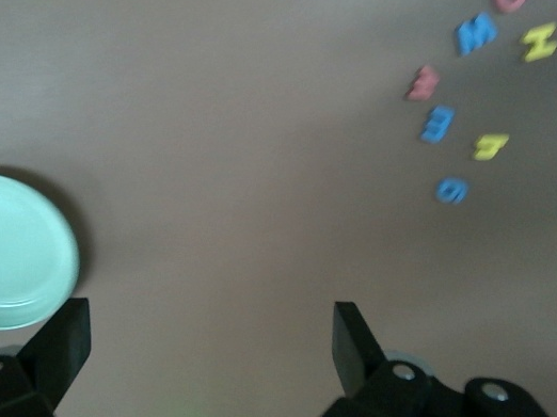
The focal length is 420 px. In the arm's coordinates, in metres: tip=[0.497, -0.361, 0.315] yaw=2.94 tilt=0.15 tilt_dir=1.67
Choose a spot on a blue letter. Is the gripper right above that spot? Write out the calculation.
Blue letter: pixel (477, 32)
Going straight down, the gripper lands at: (216, 155)
Error right in the picture: about 0.290 m
Error up in the picture: about 0.132 m
Picture right, in the arm's axes = (cos(yaw), sin(yaw)) = (cos(2.94), sin(2.94)) = (-0.980, 0.200)
Picture up, in the arm's axes = (-sin(yaw), cos(yaw)) = (-0.200, -0.980)
Move = error right * picture right + error up * picture up = 0.290 * (-0.980, 0.200) + 0.132 * (-0.200, -0.980) = (-0.311, -0.071) m
Target = tip + move = (0.497, -0.361) + (-0.311, -0.071) = (0.186, -0.432) m
Distance to move = sqrt((-0.311)^2 + (-0.071)^2) = 0.319 m
Lined up (within 0.02 m)? 0.319 >= 0.02, so no
